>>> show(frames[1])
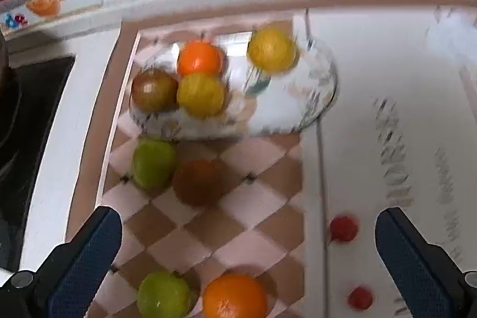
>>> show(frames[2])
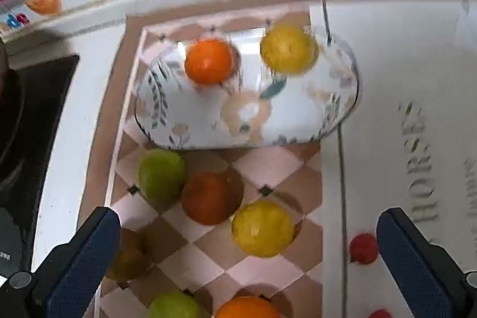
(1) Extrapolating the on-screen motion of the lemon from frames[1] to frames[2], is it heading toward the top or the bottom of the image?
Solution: the bottom
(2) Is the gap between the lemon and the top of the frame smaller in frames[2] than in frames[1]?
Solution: no
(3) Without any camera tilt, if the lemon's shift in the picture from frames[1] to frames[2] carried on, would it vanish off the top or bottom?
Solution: bottom
